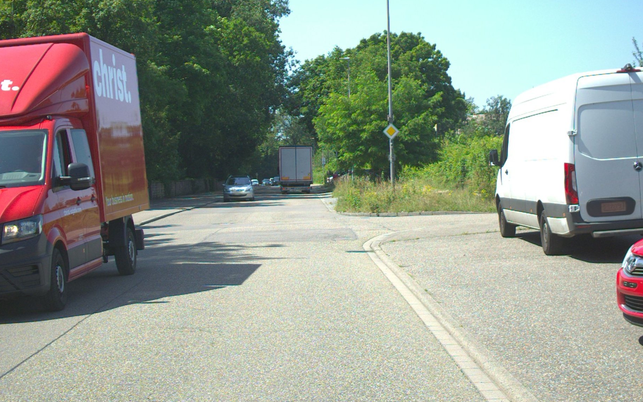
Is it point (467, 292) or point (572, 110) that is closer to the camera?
point (467, 292)

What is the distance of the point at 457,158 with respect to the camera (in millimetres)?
69292

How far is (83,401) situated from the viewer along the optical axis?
26.5ft

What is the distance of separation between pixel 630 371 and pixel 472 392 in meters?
1.23

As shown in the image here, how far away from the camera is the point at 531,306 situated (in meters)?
12.5

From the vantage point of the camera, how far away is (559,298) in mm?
12933

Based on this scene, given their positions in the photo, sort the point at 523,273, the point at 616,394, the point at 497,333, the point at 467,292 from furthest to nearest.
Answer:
the point at 523,273 > the point at 467,292 > the point at 497,333 > the point at 616,394

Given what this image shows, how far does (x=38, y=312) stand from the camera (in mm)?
13383

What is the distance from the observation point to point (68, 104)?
14994 millimetres

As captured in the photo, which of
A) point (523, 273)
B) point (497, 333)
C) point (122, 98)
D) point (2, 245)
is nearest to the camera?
point (497, 333)

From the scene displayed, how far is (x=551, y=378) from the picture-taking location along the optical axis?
28.1 ft

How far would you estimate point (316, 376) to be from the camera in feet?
28.9

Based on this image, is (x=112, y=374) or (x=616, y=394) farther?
(x=112, y=374)

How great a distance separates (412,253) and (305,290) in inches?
253

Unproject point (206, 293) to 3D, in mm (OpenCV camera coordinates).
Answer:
(-1395, 1116, 14685)

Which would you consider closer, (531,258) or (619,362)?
(619,362)

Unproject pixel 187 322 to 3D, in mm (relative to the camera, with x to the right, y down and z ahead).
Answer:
(-1332, 1195, 11968)

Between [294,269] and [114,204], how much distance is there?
124 inches

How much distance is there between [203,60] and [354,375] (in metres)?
66.9

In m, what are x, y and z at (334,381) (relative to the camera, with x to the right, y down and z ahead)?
(0.09, 1.28, 8.65)

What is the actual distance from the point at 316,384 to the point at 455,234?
1617 centimetres

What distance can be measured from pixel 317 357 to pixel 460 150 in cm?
6337

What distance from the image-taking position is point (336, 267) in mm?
18399
